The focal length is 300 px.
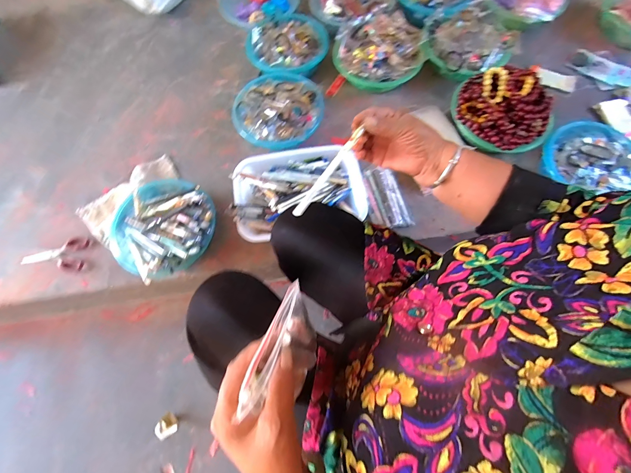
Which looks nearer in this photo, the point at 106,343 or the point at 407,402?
the point at 407,402

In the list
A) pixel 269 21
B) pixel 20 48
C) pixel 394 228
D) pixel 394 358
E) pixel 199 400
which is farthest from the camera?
pixel 20 48

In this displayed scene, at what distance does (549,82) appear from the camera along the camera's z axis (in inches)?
33.51

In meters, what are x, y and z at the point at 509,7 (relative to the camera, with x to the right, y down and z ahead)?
(0.566, -0.669, 0.862)

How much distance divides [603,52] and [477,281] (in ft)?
3.735

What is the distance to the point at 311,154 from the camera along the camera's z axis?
698 mm

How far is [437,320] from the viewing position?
0.254 meters

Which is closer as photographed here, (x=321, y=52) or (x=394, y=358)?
(x=394, y=358)

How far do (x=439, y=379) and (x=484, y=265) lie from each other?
108 millimetres

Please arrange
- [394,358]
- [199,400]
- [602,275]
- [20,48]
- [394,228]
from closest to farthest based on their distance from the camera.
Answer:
1. [602,275]
2. [394,358]
3. [394,228]
4. [199,400]
5. [20,48]

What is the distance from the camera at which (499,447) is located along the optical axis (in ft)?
0.574

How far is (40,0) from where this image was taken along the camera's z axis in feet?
3.371

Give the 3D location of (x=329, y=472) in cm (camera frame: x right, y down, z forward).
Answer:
(1.6, 26.9, 33.7)

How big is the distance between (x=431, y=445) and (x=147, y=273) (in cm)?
55.5

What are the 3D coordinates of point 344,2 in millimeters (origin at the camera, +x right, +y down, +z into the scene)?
(86, -683, 863)

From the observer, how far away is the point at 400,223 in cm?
69.2

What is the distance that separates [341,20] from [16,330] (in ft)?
4.135

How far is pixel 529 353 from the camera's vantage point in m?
0.184

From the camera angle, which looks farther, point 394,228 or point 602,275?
point 394,228

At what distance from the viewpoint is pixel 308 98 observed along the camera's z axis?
2.416ft

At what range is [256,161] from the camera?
0.701m

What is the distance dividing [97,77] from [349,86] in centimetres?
77.6

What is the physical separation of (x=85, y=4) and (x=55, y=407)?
126.1 cm
